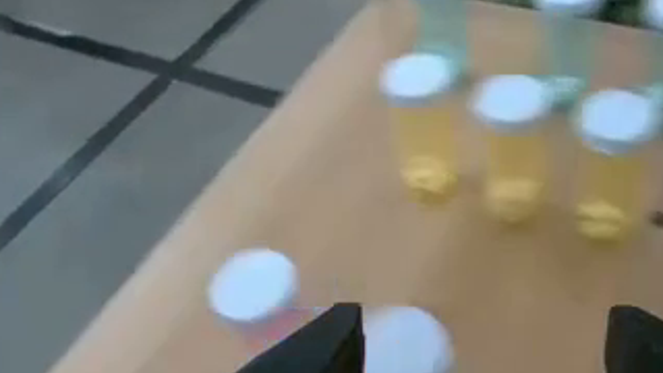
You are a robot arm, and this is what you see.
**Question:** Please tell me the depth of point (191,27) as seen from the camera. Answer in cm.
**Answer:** 230.4 cm

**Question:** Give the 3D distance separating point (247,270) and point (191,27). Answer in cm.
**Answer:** 219.8 cm

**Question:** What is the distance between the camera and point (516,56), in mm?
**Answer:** 348 mm

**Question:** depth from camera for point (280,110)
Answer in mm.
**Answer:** 362 mm

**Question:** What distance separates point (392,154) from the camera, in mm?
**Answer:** 321 mm

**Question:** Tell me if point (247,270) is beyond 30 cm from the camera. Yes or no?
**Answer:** no

